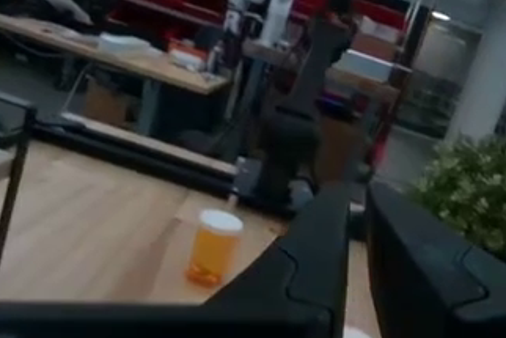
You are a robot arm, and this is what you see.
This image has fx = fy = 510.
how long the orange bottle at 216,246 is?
3.0 in
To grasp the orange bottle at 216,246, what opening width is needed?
1.6 in
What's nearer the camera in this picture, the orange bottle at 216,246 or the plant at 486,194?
The orange bottle
